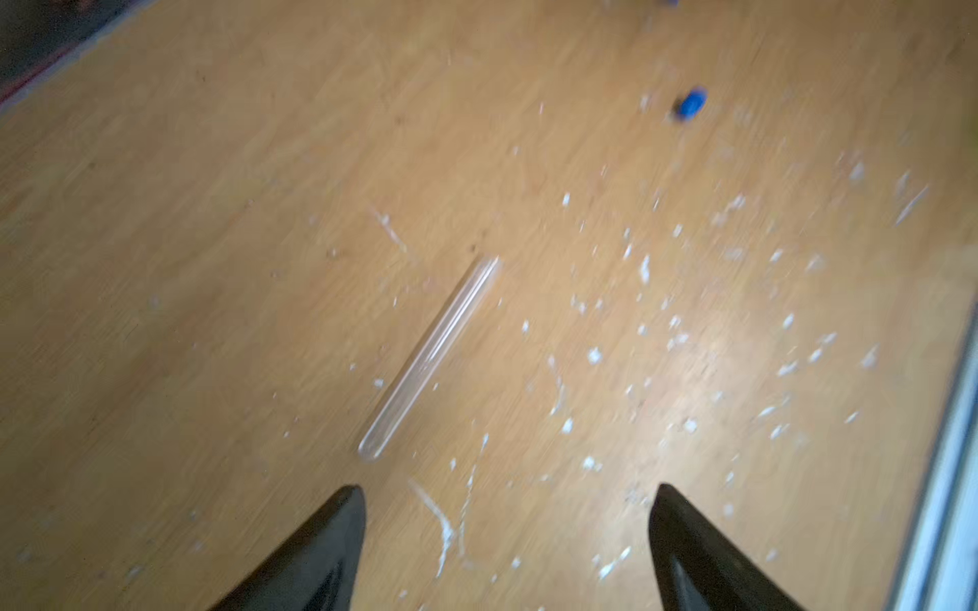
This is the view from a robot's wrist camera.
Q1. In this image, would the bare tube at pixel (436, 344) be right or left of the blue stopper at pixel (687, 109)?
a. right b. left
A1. b. left

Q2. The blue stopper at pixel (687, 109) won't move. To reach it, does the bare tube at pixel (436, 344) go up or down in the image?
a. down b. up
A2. b. up

